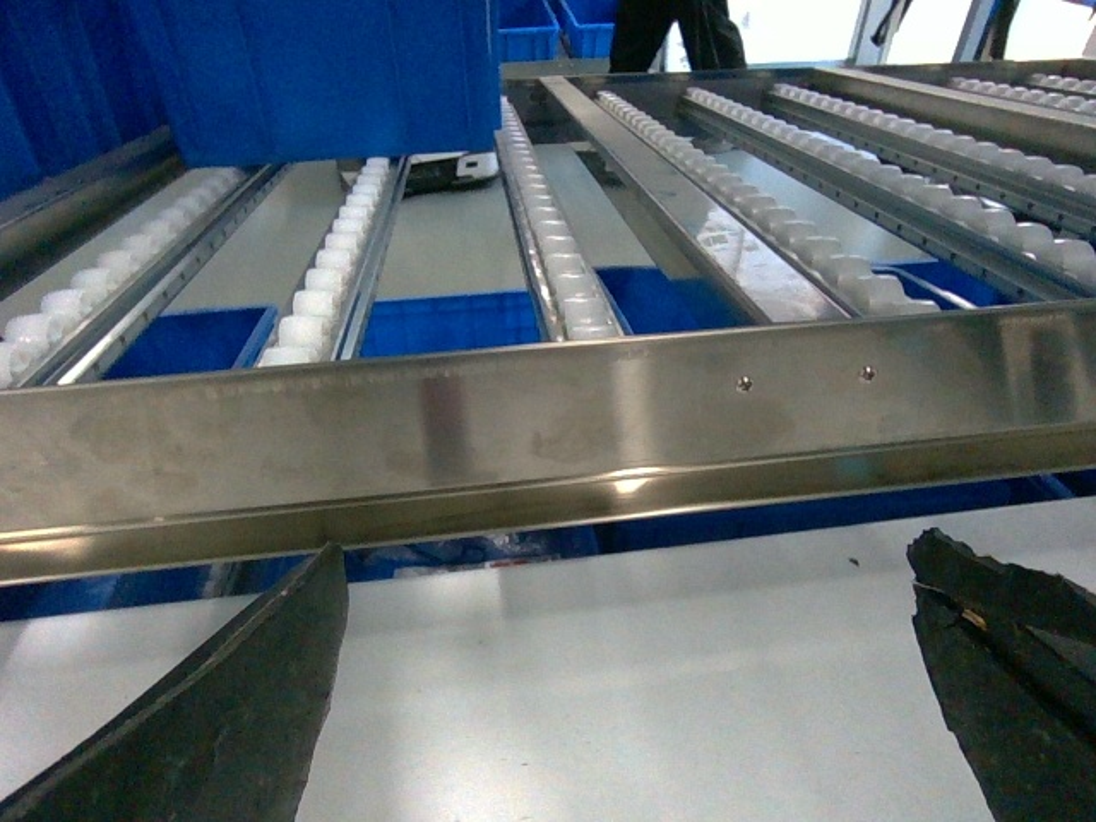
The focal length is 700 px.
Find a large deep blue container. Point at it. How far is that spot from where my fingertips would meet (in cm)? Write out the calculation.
Where the fingertips would meet: at (624, 584), depth ≈ 10.0 cm
Large deep blue container: at (268, 81), depth ≈ 63.7 cm
Ahead = object depth − fingertip depth = 63.7 − 10.0 = 53.7 cm
Right of the fingertips ≈ -28.1 cm
Down from the fingertips ≈ -34.2 cm
Total distance = √(ahead² + right² + down²) = √(53.7² + (-28.1)² + (-34.2)²) = 69.6 cm
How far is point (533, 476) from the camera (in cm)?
29.8
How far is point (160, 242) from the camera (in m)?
0.506
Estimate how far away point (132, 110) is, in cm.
69.8
